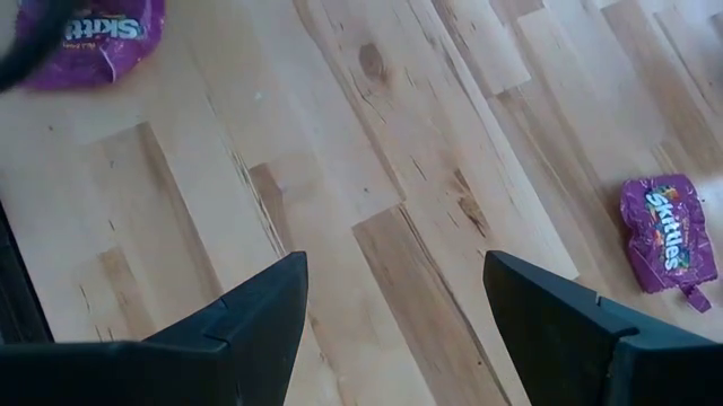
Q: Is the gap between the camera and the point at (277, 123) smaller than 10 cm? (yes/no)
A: no
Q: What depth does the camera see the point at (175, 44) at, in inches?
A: 9.7 in
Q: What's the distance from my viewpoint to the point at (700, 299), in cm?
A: 26.3 cm
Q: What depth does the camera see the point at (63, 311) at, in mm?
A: 211 mm
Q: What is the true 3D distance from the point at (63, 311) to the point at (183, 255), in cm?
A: 7.2 cm
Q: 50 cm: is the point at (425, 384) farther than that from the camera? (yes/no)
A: no
